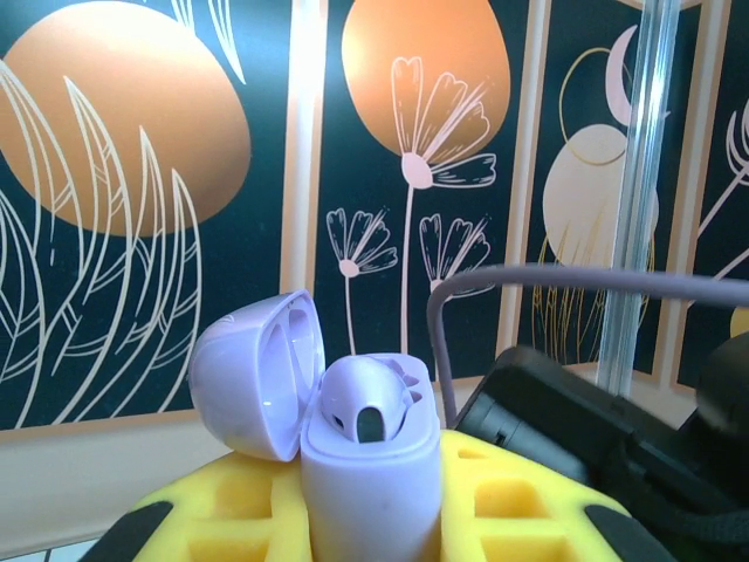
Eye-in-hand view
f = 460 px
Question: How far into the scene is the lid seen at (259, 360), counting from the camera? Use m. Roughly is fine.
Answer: 0.06 meters

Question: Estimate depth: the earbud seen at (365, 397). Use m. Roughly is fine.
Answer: 0.06 meters

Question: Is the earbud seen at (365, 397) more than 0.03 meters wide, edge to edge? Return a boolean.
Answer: false

